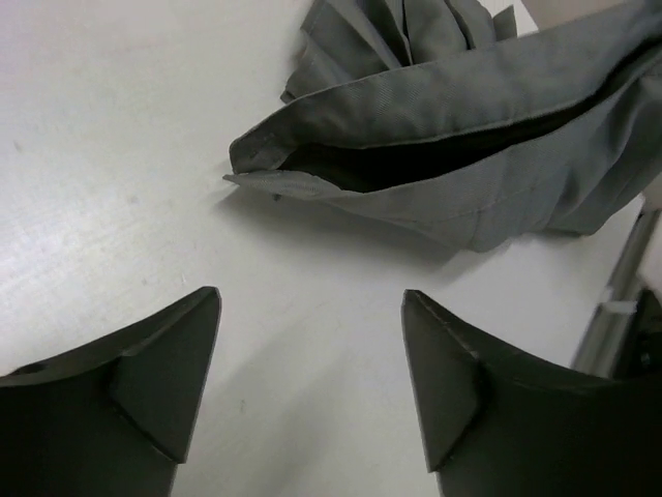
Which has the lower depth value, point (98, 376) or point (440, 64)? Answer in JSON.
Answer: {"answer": "point (98, 376)"}
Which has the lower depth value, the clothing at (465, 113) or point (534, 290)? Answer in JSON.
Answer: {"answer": "clothing at (465, 113)"}
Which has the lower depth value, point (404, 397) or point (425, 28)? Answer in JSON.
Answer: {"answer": "point (404, 397)"}
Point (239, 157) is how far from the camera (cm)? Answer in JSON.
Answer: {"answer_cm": 22.7}
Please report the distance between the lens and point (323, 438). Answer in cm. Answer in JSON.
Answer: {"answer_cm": 22.7}
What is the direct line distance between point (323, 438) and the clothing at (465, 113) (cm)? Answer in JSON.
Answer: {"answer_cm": 19.5}
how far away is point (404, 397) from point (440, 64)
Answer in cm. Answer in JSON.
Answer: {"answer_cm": 19.9}
